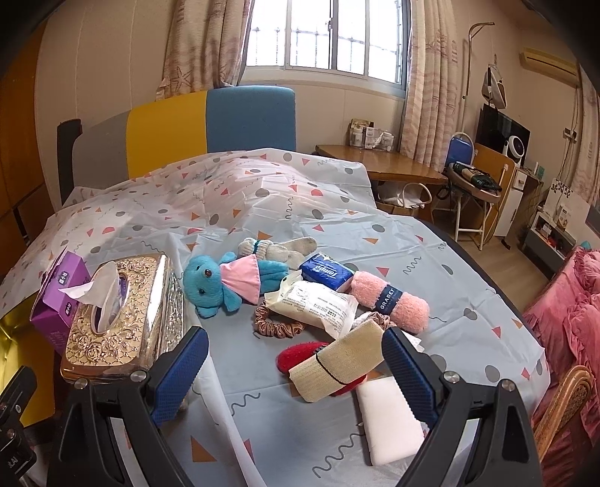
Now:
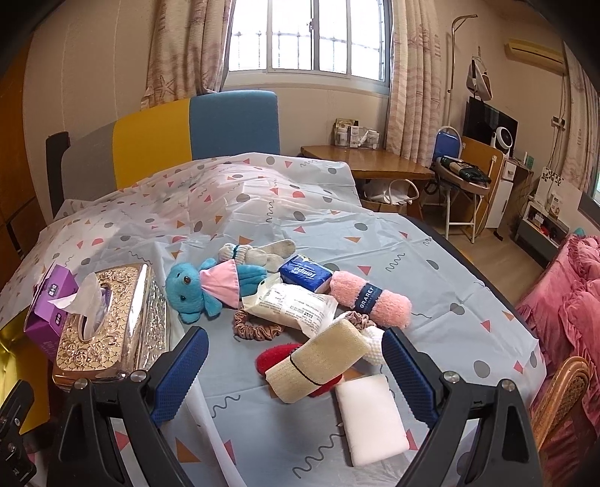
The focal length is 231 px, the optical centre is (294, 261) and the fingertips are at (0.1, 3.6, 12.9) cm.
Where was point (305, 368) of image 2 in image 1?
[332, 367]
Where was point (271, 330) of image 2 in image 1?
[292, 327]
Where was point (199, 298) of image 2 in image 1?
[219, 292]
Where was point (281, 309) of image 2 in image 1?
[304, 307]
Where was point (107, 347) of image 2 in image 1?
[124, 341]
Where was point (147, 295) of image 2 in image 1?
[166, 288]
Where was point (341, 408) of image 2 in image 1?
[362, 407]
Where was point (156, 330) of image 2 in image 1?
[175, 324]
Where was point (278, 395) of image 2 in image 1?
[301, 394]
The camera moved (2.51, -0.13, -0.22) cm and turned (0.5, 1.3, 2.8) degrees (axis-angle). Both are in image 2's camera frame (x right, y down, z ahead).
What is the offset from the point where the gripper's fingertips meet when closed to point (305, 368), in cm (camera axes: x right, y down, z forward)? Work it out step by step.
Same point in image 1: (332, 367)
Lens distortion: too large to triangulate
Estimated depth ≈ 20.0 cm
Right of the camera ≈ 1.0 cm
Down from the camera ≈ 10.1 cm
Offset = (right, down, depth) - fingertips = (1.0, 10.1, 20.0) - (0.1, 3.6, 12.9) = (0.9, 6.5, 7.1) cm
Between the fingers? no
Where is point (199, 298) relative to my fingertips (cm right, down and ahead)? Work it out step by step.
Same point in image 1: (219, 292)
Lens distortion: too large to triangulate
Estimated depth ≈ 29.3 cm
Right of the camera ≈ -13.0 cm
Down from the camera ≈ 5.0 cm
Offset = (right, down, depth) - fingertips = (-13.0, 5.0, 29.3) - (0.1, 3.6, 12.9) = (-13.1, 1.4, 16.4) cm
Between the fingers? no
